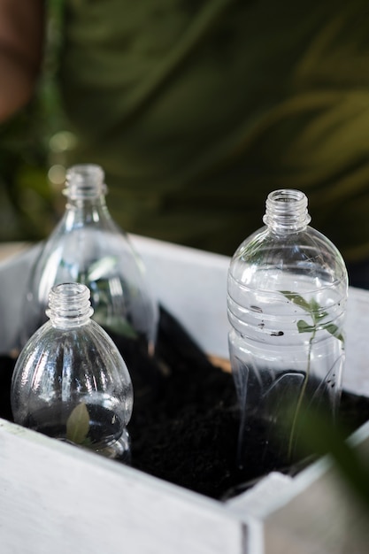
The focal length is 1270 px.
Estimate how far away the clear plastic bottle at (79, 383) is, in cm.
87.4
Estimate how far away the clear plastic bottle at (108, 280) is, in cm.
107.5
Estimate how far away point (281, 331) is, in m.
0.94
